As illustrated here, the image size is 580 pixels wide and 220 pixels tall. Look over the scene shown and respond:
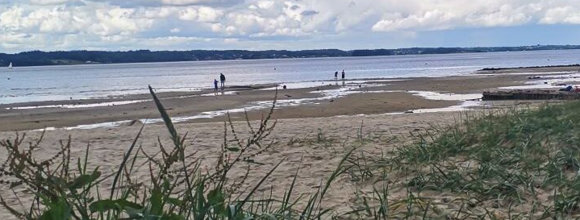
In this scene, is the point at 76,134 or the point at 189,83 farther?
the point at 189,83

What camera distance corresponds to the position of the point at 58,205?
3.45 m

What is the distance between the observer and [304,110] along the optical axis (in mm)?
24102

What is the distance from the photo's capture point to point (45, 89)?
2110 inches

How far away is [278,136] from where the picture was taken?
11604mm

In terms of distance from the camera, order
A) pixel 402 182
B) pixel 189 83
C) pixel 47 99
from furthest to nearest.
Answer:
pixel 189 83, pixel 47 99, pixel 402 182

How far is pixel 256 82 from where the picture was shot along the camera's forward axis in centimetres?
5383

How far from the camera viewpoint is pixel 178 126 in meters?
19.0

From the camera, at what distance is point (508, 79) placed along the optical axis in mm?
42956

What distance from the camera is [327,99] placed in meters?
30.1

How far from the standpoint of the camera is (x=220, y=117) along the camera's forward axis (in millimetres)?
23067

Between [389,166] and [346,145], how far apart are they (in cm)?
226

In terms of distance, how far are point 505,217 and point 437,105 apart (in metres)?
19.9

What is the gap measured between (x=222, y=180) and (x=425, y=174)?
10.0 ft

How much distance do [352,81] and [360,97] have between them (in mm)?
17942

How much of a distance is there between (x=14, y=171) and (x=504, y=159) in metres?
4.41

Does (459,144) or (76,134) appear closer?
(459,144)

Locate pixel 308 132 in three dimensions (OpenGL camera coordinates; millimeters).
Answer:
(304, -360, -11828)

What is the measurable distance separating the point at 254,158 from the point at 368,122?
5.03 meters

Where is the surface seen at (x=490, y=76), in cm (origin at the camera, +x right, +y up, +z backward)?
(1368, 229, -4904)

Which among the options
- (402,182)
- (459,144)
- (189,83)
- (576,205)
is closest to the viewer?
(576,205)

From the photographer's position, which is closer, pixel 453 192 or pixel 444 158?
pixel 453 192

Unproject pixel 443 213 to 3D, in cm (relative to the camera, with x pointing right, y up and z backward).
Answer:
(106, -72, -504)
